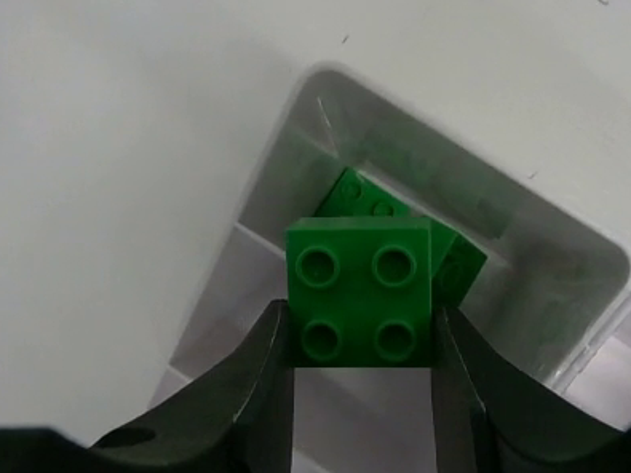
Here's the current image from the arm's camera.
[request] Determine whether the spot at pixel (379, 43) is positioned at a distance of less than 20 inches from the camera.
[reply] Yes
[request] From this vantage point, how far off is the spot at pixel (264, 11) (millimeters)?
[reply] 296 millimeters or so.
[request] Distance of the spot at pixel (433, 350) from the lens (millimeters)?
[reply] Roughly 134 millimeters.
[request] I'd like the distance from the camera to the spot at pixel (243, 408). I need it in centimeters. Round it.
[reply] I'd estimate 9 centimeters.
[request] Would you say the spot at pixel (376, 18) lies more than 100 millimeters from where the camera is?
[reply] Yes
